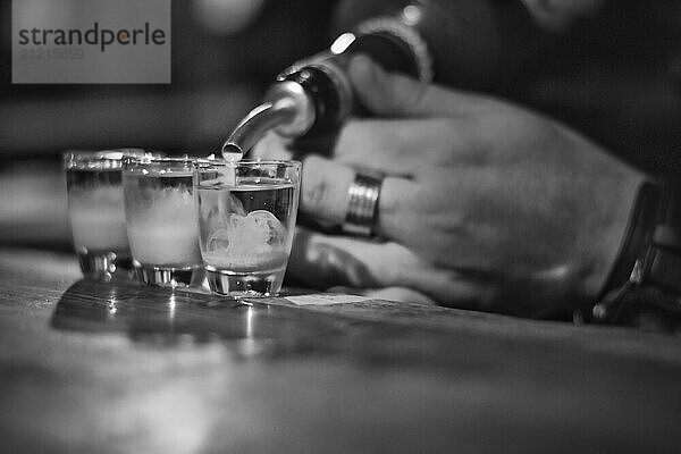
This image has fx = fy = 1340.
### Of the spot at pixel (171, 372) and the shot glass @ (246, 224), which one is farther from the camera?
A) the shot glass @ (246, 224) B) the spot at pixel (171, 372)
A)

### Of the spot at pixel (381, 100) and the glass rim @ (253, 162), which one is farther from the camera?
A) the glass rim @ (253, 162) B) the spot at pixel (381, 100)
B)

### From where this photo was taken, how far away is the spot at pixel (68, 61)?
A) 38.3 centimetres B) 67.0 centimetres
B)

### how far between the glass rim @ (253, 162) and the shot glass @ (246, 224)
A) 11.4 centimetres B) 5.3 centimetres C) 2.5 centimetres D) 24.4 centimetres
C)

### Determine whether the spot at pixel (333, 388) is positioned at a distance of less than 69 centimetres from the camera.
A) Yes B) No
A)

